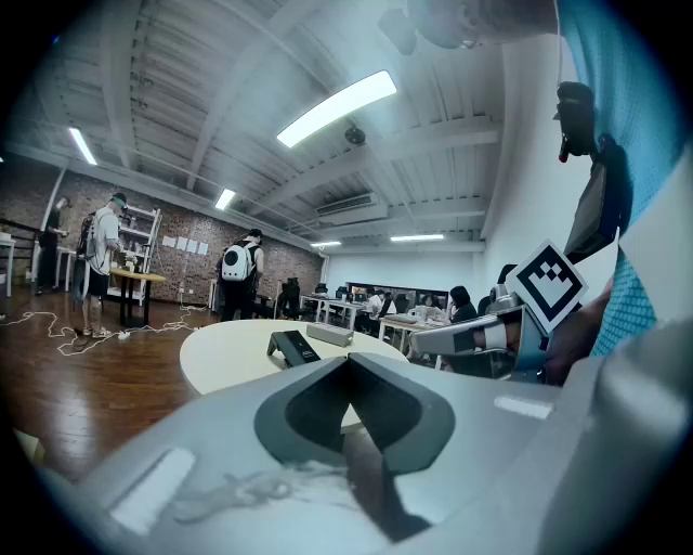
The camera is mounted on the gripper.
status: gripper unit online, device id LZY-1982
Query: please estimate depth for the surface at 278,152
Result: ~2.18 m.
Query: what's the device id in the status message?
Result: the device id is LZY-1982.
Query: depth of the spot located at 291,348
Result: ~0.51 m.
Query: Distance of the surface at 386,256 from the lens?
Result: ~5.11 m.
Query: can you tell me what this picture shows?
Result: it's a fisheye view from a gripper facing a pale round table with a couple of small objects on it, in a big room with a wood floor, brick wall and several people around.
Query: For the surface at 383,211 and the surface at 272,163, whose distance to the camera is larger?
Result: The surface at 383,211.
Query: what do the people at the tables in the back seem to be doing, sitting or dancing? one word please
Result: sitting
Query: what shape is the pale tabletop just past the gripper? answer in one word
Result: round
